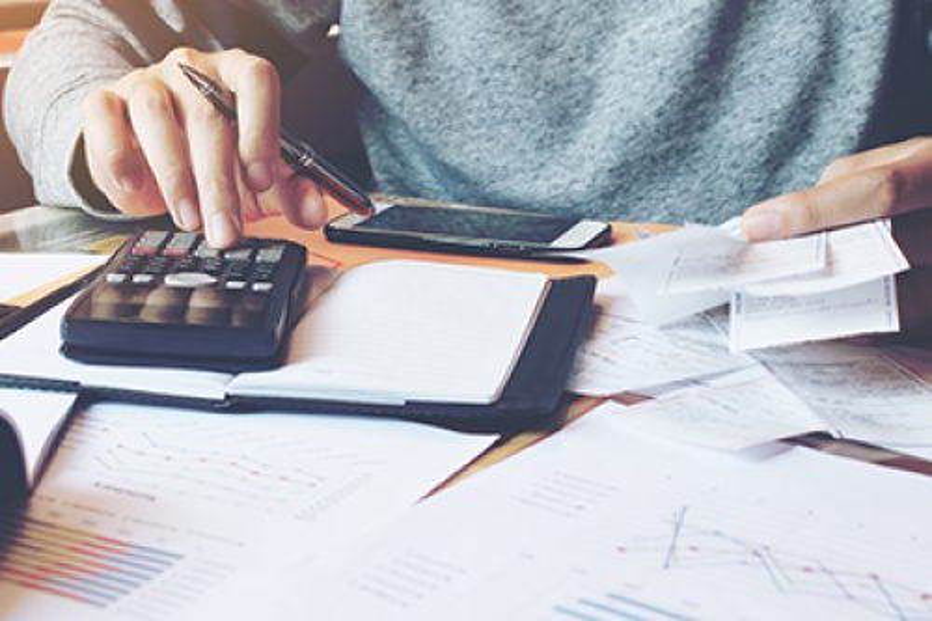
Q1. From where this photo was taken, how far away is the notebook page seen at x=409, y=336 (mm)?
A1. 689 mm.

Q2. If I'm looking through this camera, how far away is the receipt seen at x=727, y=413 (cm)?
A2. 64.8 cm.

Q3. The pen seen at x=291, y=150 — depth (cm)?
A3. 81.5 cm.

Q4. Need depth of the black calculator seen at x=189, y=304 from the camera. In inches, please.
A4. 26.7 in.

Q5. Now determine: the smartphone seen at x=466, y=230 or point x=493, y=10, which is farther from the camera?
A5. Point x=493, y=10.

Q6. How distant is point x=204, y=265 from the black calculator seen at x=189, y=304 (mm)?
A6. 45 mm.

